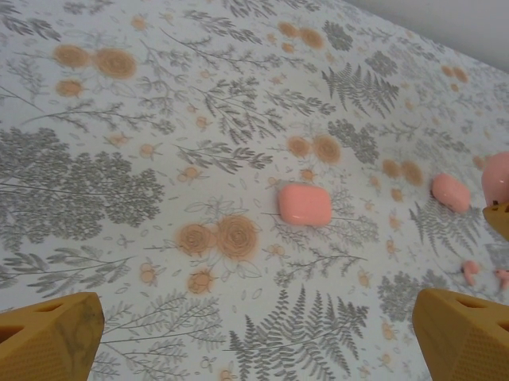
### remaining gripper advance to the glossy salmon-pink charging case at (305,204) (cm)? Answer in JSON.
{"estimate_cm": 22.2}

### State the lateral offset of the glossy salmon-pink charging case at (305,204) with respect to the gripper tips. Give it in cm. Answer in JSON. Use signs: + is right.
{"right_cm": 5.2}

